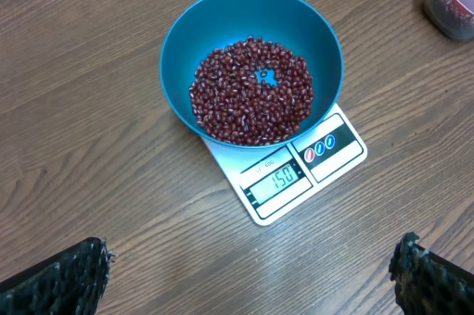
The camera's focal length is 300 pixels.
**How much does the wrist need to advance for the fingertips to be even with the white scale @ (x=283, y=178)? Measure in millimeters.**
212

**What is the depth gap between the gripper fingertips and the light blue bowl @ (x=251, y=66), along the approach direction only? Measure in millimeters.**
273

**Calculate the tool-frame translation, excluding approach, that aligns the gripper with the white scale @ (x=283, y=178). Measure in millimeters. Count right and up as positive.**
[32, -102]

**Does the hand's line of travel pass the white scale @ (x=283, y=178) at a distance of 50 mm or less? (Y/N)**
N.

